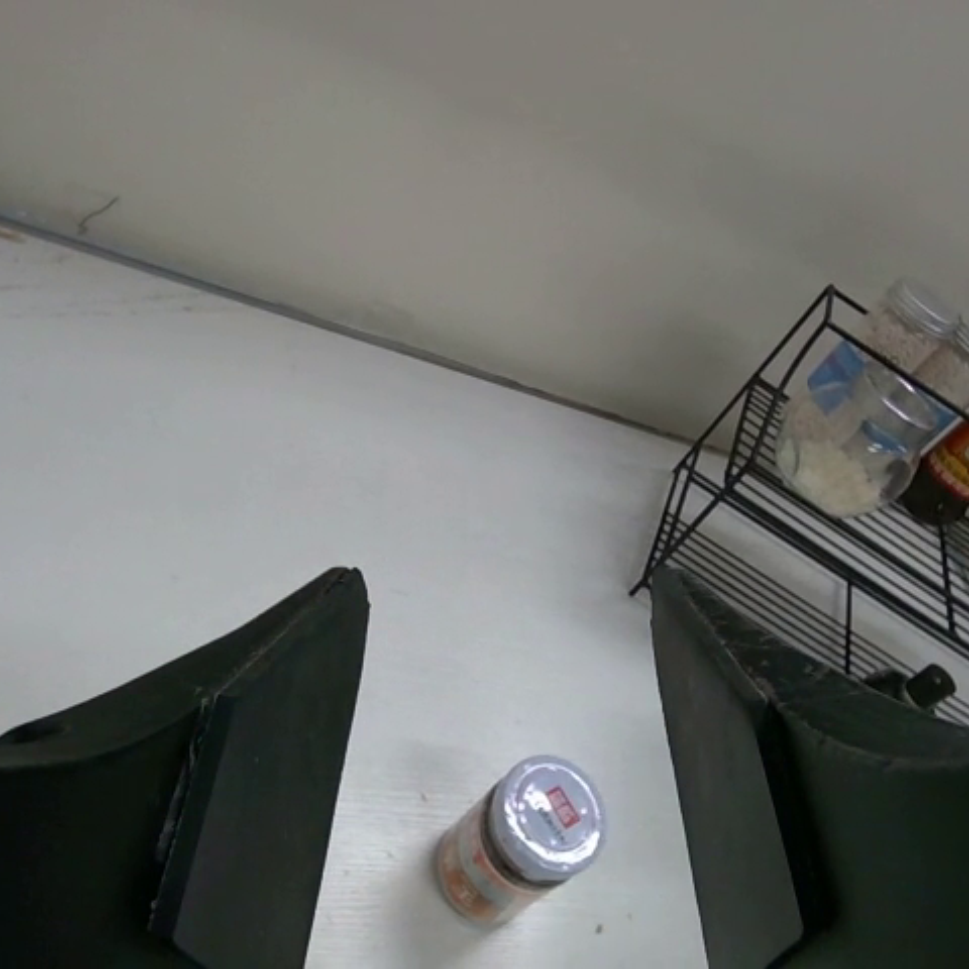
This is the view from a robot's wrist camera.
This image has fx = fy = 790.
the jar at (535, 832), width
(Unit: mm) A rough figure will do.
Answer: My estimate is 57 millimetres.
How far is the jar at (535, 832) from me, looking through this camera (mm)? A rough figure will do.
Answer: The depth is 391 millimetres.
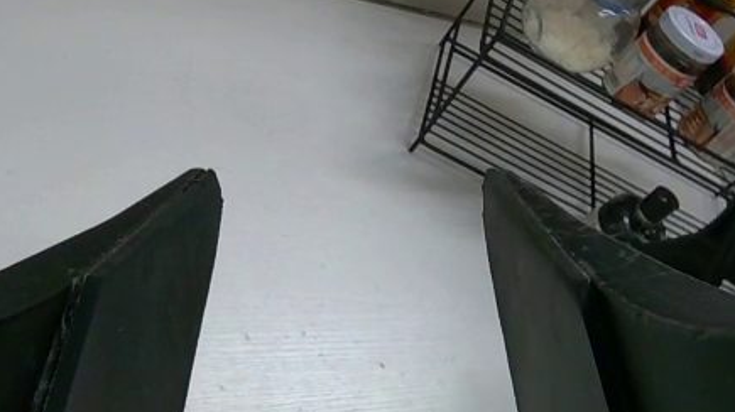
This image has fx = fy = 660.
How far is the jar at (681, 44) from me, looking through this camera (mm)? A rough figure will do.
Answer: The depth is 562 millimetres.
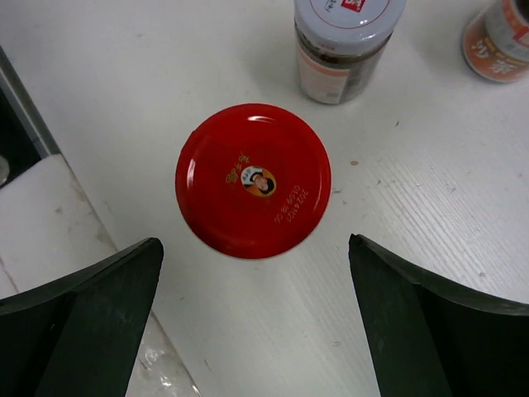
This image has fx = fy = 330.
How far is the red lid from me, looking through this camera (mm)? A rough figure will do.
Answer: The depth is 134 millimetres.
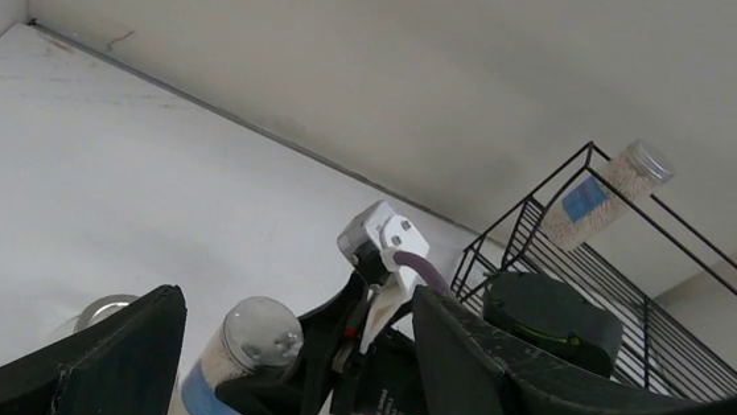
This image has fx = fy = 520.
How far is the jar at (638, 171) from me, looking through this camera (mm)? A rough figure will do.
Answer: The depth is 565 millimetres.
